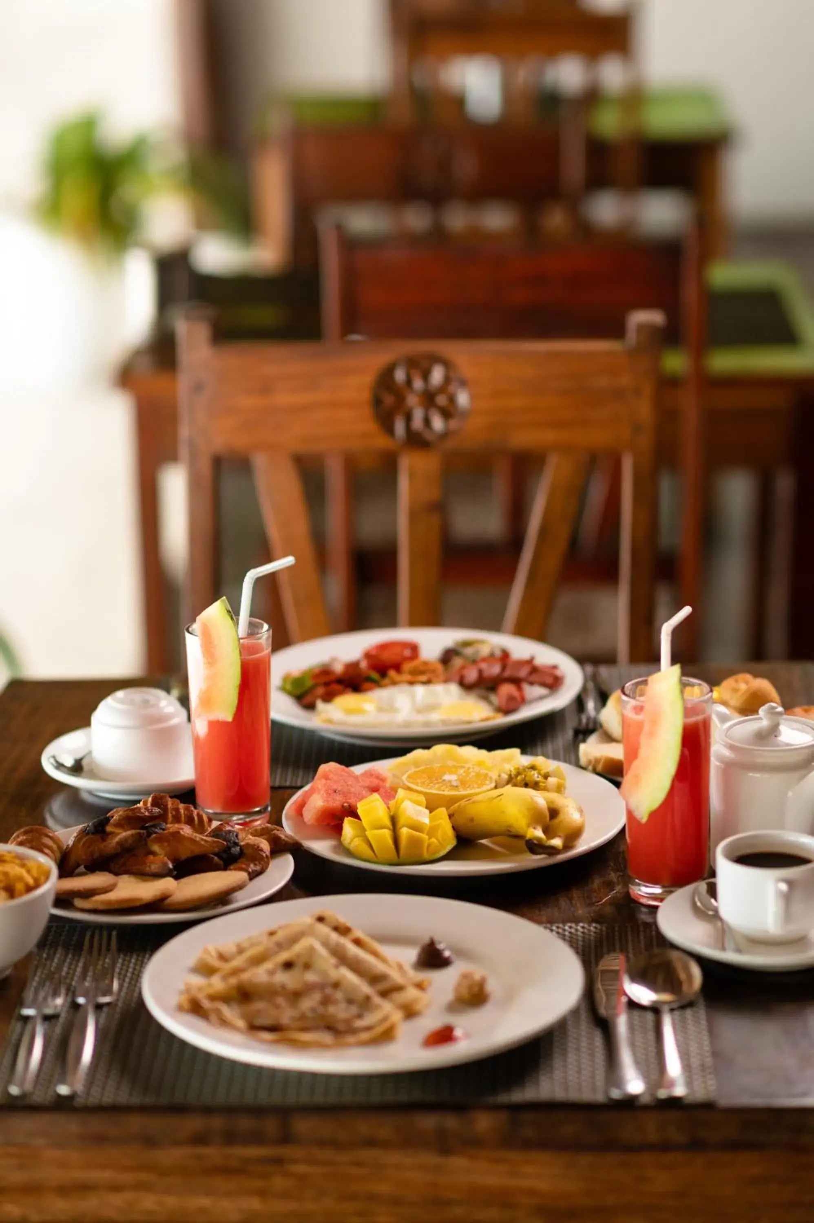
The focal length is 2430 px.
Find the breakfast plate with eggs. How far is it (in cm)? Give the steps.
Position in the image: (419, 684)
Edges: (272, 689), (580, 679)
Apparent size = √((580 - 272)² + (689 - 679)²) = 308 px
Physical size ≈ 26.8 cm
Depth = focal length × physical size / apparent size = 2430 × 26.8 / 308 = 211.4 cm
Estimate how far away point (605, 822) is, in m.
1.780
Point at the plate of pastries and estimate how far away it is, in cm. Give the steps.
Position in the image: (162, 865)
Edges: (10, 843), (291, 862)
Apparent size = √((291 - 10)² + (862 - 843)²) = 282 px
Physical size ≈ 19.4 cm
Depth = focal length × physical size / apparent size = 2430 × 19.4 / 282 = 167.2 cm
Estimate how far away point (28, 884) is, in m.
1.562
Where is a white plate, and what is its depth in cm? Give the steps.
Position in the image: (399, 930)
Edges: (142, 992), (579, 977)
Apparent size = √((579 - 142)² + (992 - 977)²) = 437 px
Physical size ≈ 27.6 cm
Depth = focal length × physical size / apparent size = 2430 × 27.6 / 437 = 153.5 cm
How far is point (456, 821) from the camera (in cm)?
173.8
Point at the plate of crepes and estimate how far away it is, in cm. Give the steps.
Position in the image: (362, 985)
Edges: (142, 988), (583, 977)
Apparent size = √((583 - 142)² + (988 - 977)²) = 441 px
Physical size ≈ 27.5 cm
Depth = focal length × physical size / apparent size = 2430 × 27.5 / 441 = 151.5 cm
